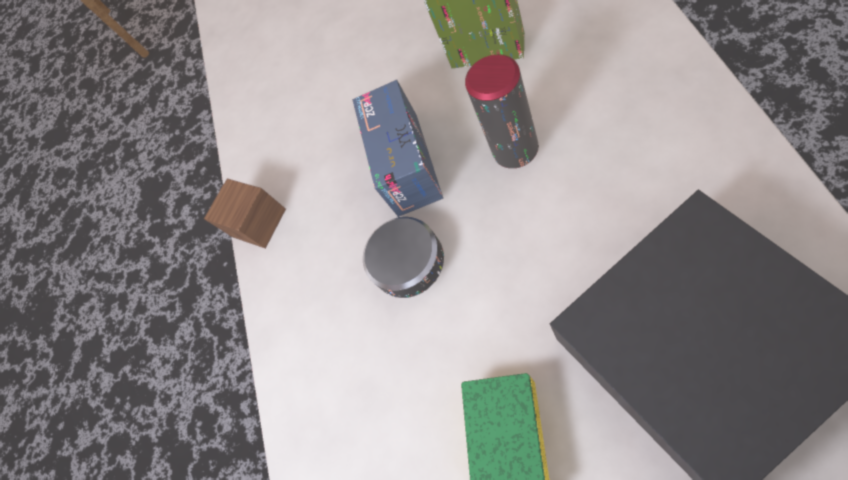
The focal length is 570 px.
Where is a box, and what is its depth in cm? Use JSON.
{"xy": [396, 149], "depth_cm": 60.9}
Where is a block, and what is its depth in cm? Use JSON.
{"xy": [246, 213], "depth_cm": 66.0}
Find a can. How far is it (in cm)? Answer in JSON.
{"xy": [403, 257], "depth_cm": 59.5}
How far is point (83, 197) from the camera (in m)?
1.78
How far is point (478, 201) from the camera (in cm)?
63.4
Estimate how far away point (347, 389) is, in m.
0.59
